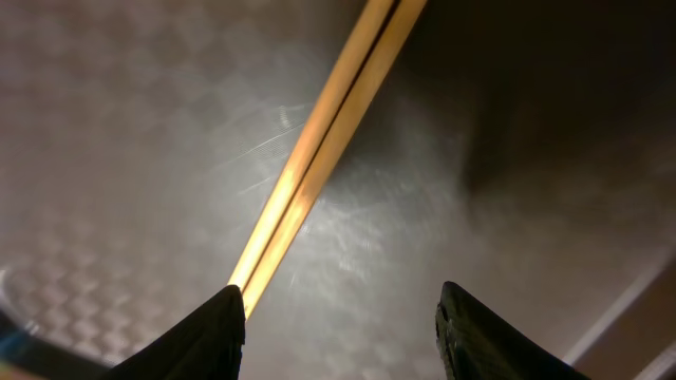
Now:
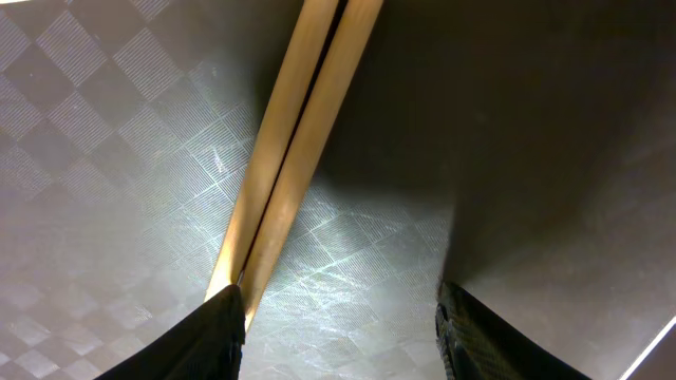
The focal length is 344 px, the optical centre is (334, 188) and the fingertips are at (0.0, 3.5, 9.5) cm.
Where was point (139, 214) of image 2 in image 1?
[216, 154]
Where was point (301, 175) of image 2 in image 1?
[343, 135]
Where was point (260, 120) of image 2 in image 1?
[322, 88]
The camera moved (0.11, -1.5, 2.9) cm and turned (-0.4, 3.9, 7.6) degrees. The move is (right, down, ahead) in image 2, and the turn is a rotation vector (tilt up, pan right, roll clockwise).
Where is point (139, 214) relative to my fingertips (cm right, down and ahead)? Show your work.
Same point in image 1: (216, 154)
Lens distortion: small
With the camera's turn undone = (216, 154) rotated by (0.4, -3.9, -7.6) degrees = (185, 169)
Parallax in x = 185 - 139 = 46 px
Pixels from centre = 185 - 334 = -149 px
Depth = (focal length * move right - pixels from centre * move ahead) / parallax = (344 * 0.11 - (-149) * 2.9) / 46 = (37.84 - (-432.1)) / 46 = 469.94 / 46 = 10.2 cm
Right of the camera = (x - centre x) * depth / focal length = (139 - 334) * 10.2 / 344 = -5.8 cm
Down from the camera = (y - centre y) * depth / focal length = (214 - 188) * 10.2 / 344 = 0.8 cm
From the fingertips = (right, down, depth) - fingertips = (-5.8, 0.8, 10.2) - (0.0, 3.5, 9.5) = (-5.8, -2.7, 0.7) cm
Is that point where the fingertips would close? no
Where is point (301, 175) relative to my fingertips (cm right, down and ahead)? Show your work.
Same point in image 1: (343, 135)
Lens distortion: small
With the camera's turn undone = (343, 135) rotated by (0.4, -3.9, -7.6) degrees = (312, 133)
Parallax in y = 133 - 175 = -42 px
Pixels from centre = 133 - 188 = -55 px
Depth = (focal length * move down - pixels from centre * move ahead) / parallax = (344 * (-1.5) - (-55) * 2.9) / (-42) = (-516 - (-159.5)) / (-42) = -356.5 / (-42) = 8.5 cm
Right of the camera = (x - centre x) * depth / focal length = (301 - 334) * 8.5 / 344 = -0.8 cm
Down from the camera = (y - centre y) * depth / focal length = (175 - 188) * 8.5 / 344 = -0.3 cm
From the fingertips = (right, down, depth) - fingertips = (-0.8, -0.3, 8.5) - (0.0, 3.5, 9.5) = (-0.8, -3.8, -1.0) cm
Is that point where the fingertips would close? no
